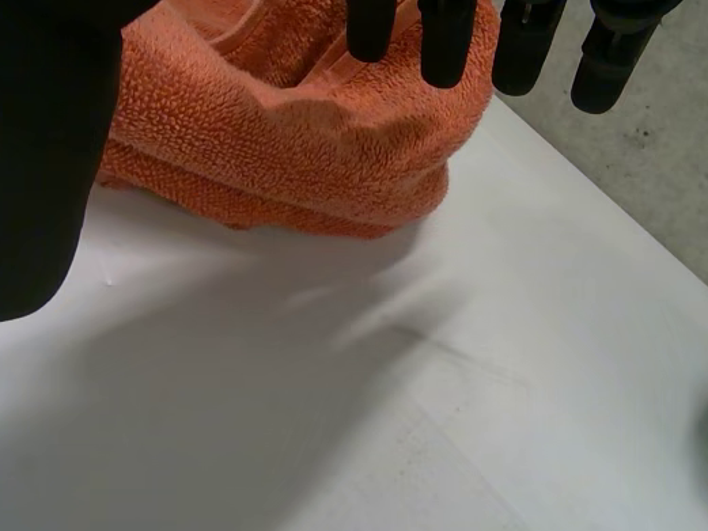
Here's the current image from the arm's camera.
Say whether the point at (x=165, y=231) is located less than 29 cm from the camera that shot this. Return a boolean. True
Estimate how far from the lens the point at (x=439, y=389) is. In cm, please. 22 cm.
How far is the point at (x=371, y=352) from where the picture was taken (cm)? 22 cm.
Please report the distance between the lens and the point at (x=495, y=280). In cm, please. 32 cm.
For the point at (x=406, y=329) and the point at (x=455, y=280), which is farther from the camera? The point at (x=455, y=280).
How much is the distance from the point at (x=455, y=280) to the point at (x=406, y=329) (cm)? 7 cm.
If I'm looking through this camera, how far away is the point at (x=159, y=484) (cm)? 14 cm.
